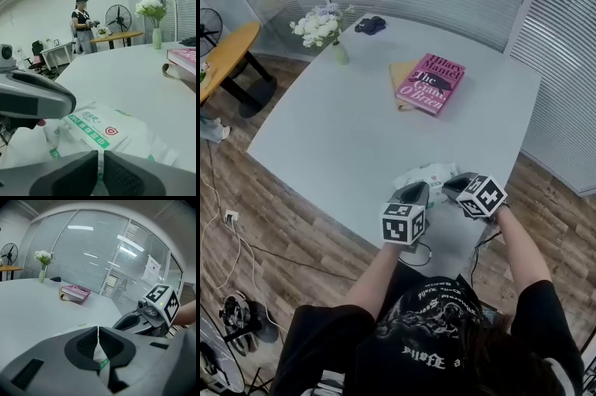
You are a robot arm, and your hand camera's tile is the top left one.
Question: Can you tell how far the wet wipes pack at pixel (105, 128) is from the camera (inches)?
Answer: roughly 5.7 inches

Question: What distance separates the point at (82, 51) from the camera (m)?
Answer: roughly 2.395 meters

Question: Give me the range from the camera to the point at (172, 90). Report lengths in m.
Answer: roughly 0.250 meters

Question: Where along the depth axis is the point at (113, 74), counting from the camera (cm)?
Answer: roughly 40.5 centimeters

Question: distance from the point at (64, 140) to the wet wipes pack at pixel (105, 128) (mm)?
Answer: roughly 60 millimeters

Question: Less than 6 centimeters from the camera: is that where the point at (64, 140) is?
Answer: no

